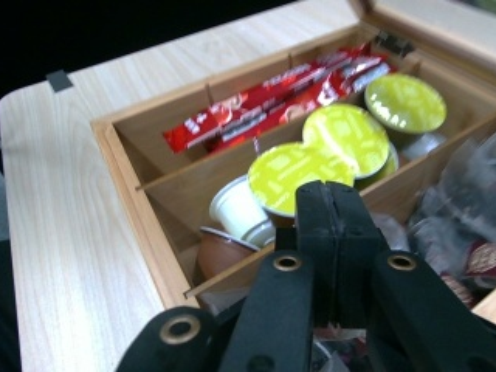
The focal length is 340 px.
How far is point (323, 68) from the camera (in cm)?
23.5
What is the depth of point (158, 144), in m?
0.242
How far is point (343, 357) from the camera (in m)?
0.144
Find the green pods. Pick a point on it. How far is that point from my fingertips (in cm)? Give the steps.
Where the fingertips would meet: at (320, 205), depth ≈ 11.2 cm
Green pods: at (330, 140), depth ≈ 19.9 cm
Forward = object depth − fingertip depth = 19.9 − 11.2 = 8.7 cm
Right of the fingertips ≈ 1.3 cm
Down from the fingertips ≈ -3.3 cm
Total distance = √(forward² + right² + down²) = √(8.7² + 1.3² + (-3.3)²) = 9.4 cm
